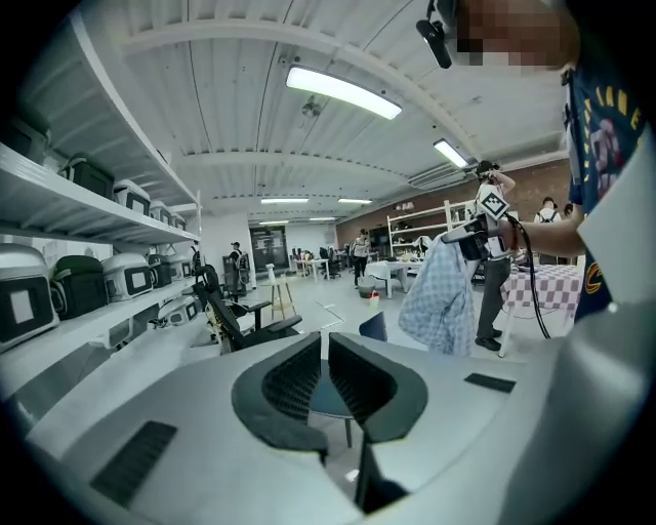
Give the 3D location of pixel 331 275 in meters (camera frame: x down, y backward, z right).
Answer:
(0.643, -6.088, 0.243)

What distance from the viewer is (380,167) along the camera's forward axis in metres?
3.333

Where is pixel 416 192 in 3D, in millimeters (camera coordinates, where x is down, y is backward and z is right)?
(-2249, -4551, 3065)

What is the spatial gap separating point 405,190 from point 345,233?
2992mm

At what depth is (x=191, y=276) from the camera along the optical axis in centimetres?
134.7

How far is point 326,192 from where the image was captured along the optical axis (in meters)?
4.698

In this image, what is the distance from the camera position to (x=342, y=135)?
213.6cm

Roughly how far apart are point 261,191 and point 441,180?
5054 millimetres

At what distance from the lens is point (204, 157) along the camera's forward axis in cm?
185.8

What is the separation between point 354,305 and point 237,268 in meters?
3.432

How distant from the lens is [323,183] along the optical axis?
3981 mm

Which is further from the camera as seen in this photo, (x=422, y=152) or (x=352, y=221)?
(x=352, y=221)

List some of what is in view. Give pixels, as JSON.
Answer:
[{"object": "blue chair", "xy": [374, 327]}, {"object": "shirt", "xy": [441, 292]}]

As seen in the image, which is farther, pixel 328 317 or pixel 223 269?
pixel 223 269

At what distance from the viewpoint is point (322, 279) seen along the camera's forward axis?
18.870 feet

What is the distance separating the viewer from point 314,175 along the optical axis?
350.4 centimetres

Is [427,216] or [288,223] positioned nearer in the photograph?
[427,216]

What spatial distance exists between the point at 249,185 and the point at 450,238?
4158mm
